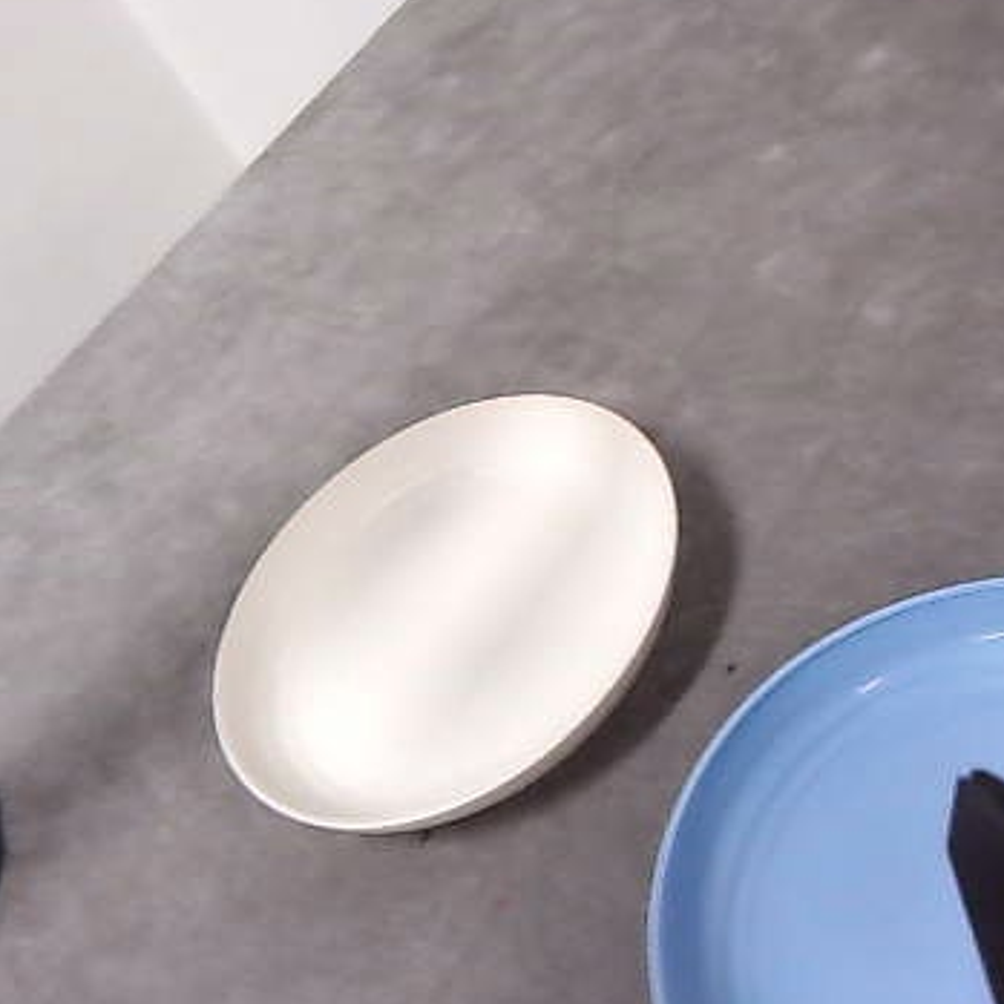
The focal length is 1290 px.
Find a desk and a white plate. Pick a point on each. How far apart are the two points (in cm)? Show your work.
Desk: at (913, 197), depth ≈ 55.1 cm
White plate: at (447, 611), depth ≈ 51.0 cm
Gap across the image ≈ 26.1 cm
Depth gap = 55.1 - 51.0 = 4.1 cm
Total distance = sqrt(gap across the image^2 + depth gap^2) = sqrt(26.1^2 + 4.1^2) = 26.4 cm
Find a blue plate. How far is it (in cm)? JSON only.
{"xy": [841, 884], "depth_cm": 36.6}
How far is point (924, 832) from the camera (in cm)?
36.5
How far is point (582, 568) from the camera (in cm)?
48.4
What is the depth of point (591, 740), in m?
0.447
